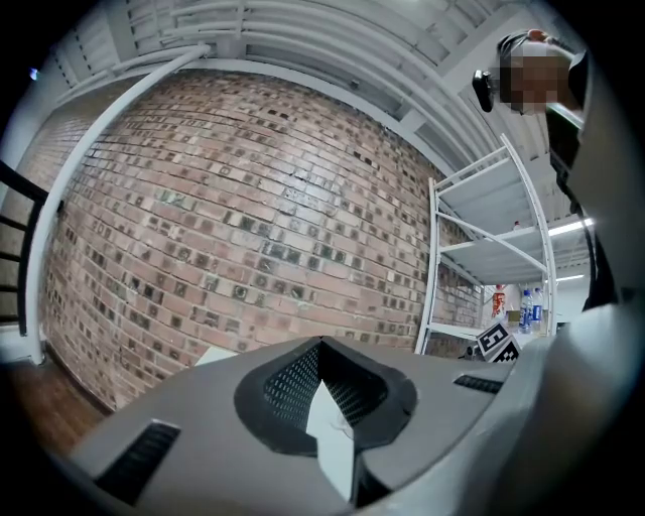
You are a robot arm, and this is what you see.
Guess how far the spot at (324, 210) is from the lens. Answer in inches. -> 25.2 inches.
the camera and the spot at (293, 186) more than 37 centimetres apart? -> Yes.
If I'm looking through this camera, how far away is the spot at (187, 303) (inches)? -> 16.3 inches.
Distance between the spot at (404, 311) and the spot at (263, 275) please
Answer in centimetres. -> 69.2 centimetres.
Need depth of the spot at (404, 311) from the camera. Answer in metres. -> 0.701 metres.
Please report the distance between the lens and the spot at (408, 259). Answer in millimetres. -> 760 millimetres.
